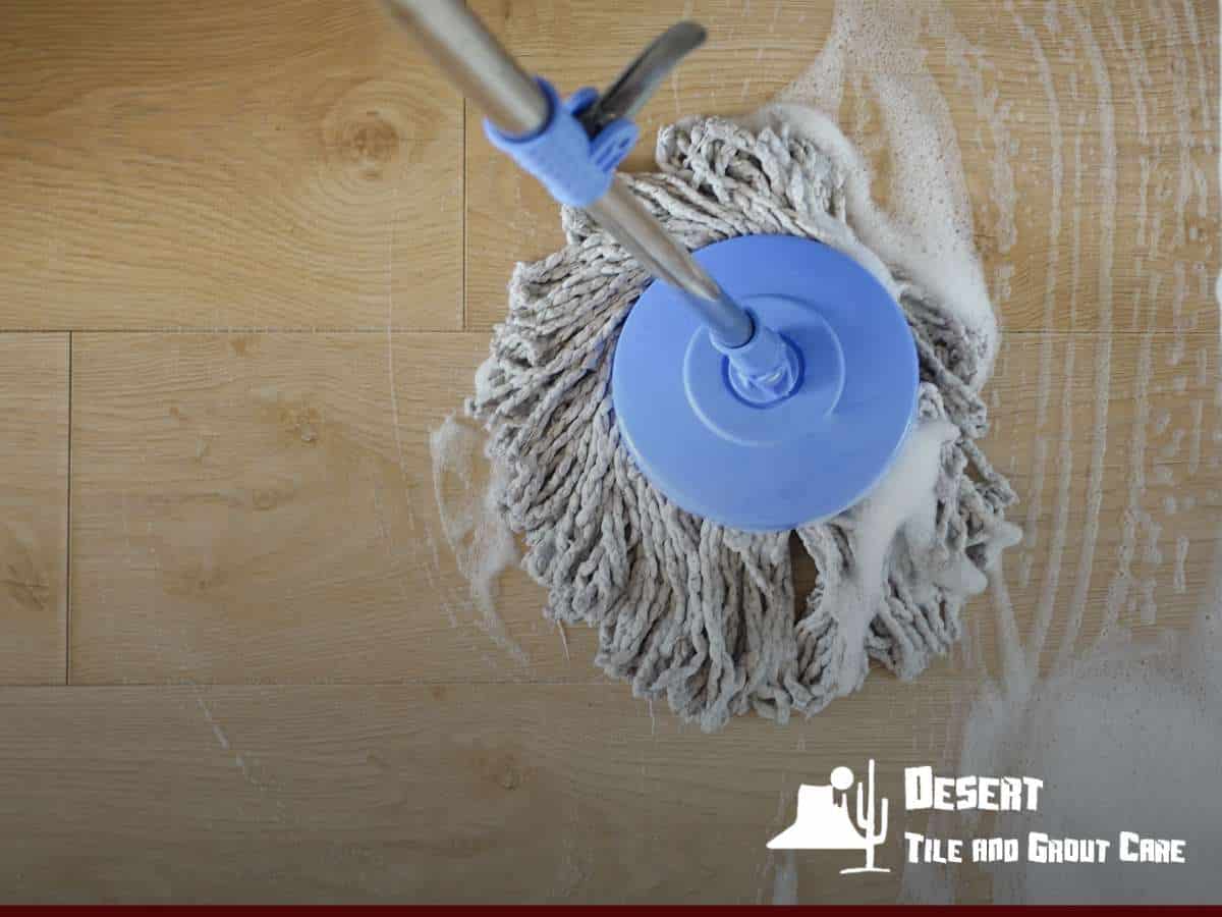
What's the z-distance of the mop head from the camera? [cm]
92.4 centimetres.

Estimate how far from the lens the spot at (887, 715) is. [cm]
Somewhere near 94.9 centimetres.

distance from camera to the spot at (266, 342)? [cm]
I'd say 97.4 centimetres.

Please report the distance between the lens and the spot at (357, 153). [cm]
Around 97.7 centimetres.

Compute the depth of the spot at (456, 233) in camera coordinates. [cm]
Around 97.1 centimetres.

